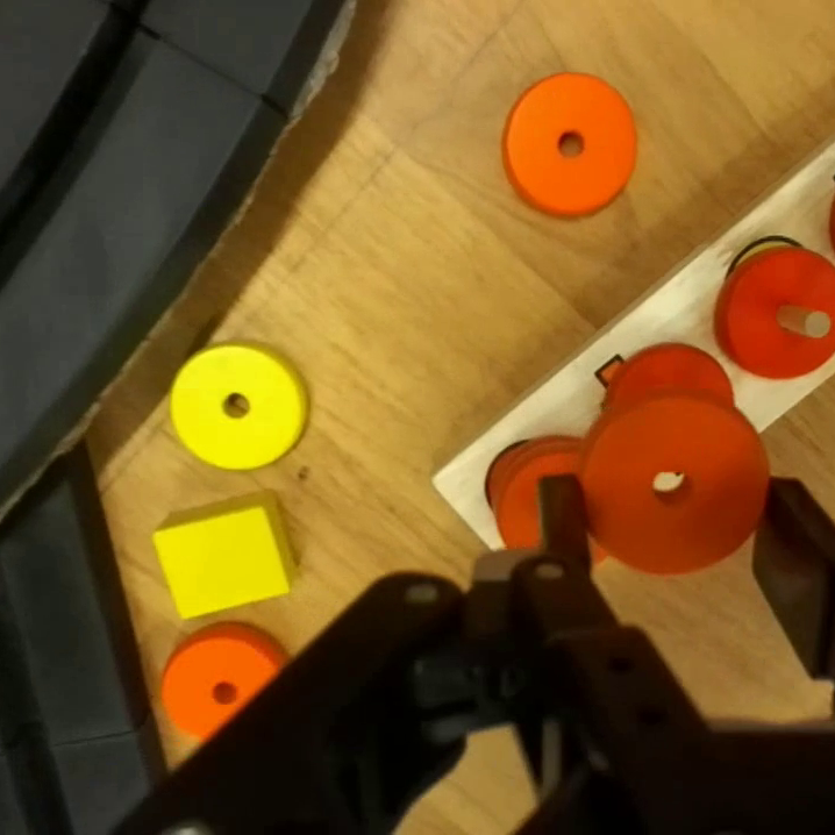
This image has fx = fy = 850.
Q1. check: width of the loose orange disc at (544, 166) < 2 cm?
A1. Nope.

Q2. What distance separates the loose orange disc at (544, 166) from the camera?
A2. Seen from the camera, the loose orange disc at (544, 166) lies at a depth of 23.2 cm.

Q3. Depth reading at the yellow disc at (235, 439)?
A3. Measured from the camera, the yellow disc at (235, 439) is 24.1 cm away.

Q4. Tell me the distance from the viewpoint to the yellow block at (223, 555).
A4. The camera sees the yellow block at (223, 555) at a depth of 24.3 cm.

